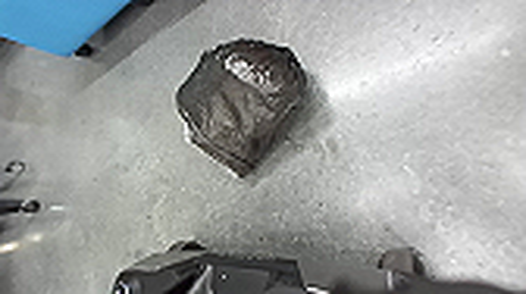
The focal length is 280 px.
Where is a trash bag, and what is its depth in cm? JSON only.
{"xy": [242, 111], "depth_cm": 66.8}
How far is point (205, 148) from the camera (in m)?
0.740
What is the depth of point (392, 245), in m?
0.626
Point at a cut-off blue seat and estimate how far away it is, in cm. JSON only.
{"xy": [57, 23], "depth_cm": 109.6}
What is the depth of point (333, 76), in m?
0.743
